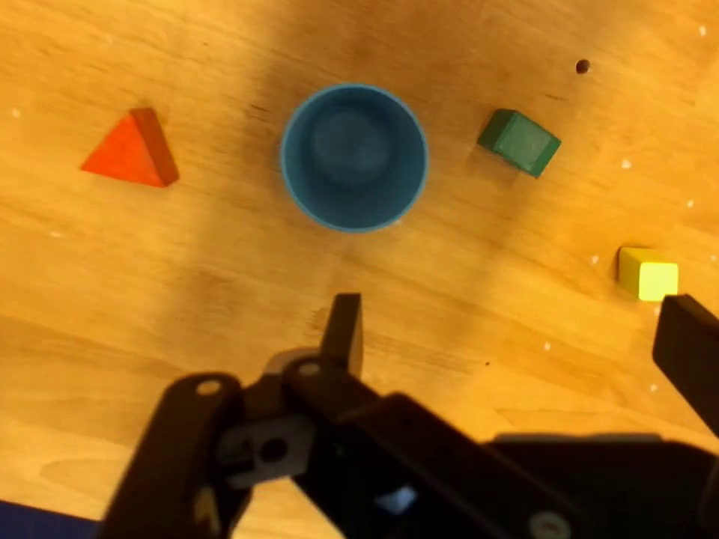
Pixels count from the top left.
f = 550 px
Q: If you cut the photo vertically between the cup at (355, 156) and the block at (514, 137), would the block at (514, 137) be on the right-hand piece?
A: yes
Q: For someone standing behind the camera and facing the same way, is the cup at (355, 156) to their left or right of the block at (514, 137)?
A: left
